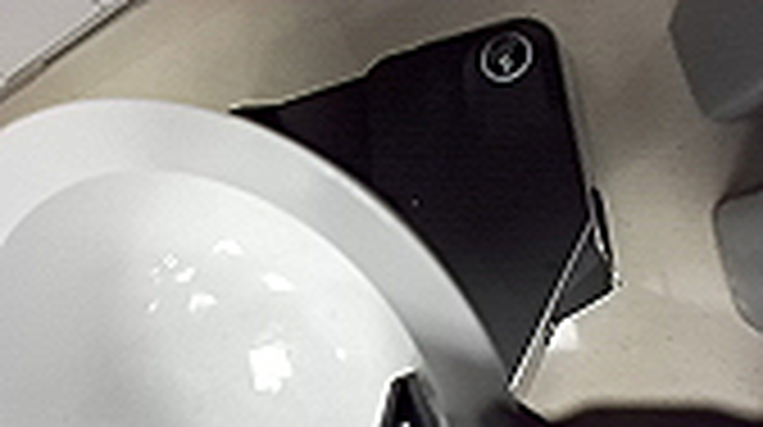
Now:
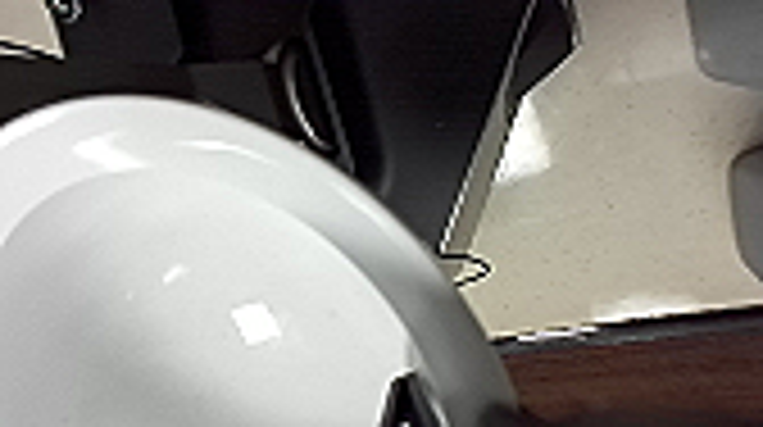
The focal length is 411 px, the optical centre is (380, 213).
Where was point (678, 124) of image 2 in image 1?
[722, 366]
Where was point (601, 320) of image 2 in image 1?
out of view
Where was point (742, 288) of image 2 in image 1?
out of view
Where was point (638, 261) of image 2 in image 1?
out of view
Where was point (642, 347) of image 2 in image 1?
out of view
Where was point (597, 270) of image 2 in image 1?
out of view
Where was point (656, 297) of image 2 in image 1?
out of view
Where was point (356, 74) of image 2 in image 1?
hidden
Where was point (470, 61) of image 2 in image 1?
[513, 299]
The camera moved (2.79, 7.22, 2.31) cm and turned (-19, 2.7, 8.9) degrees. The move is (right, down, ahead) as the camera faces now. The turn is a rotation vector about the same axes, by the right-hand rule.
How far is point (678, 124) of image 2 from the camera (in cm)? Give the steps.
Match in image 1: (722, 366)
Lens distortion: small
With the camera's turn undone = (722, 366) rotated by (19, -2.7, -8.9) degrees = (685, 173)
Shift in y = 173 - 124 = 49 px
Pixels from centre = 173 - 213 = -40 px
Depth = (focal length * move down - pixels from centre * move ahead) / shift = (411 * 7.22 - (-40) * 2.31) / 49 = (2967.42 - (-92.4)) / 49 = 3059.82 / 49 = 62.4 cm
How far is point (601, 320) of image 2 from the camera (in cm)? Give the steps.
Match in image 1: out of view, so can't triangulate
Depth by eye ≈ 73.8 cm
